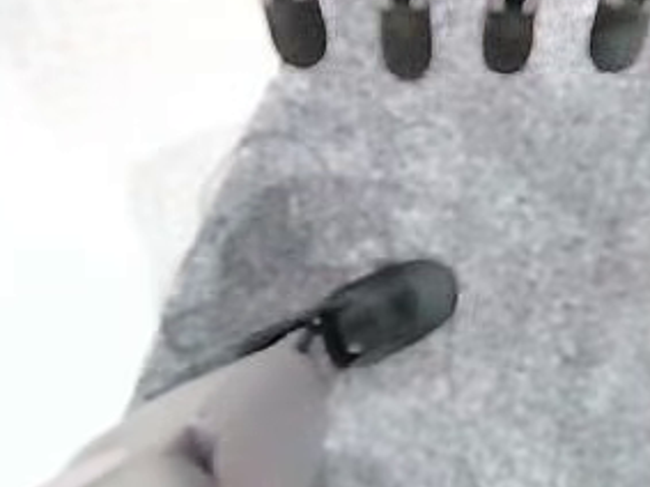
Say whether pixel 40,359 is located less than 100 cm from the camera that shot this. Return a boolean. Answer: True
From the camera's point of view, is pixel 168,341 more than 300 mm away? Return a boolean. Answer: True
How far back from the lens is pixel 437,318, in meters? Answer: 0.578 m.
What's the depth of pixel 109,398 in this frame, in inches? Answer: 24.9 in.
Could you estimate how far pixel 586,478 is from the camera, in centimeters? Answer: 57.6 cm.
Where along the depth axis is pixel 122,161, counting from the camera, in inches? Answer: 25.3 in.
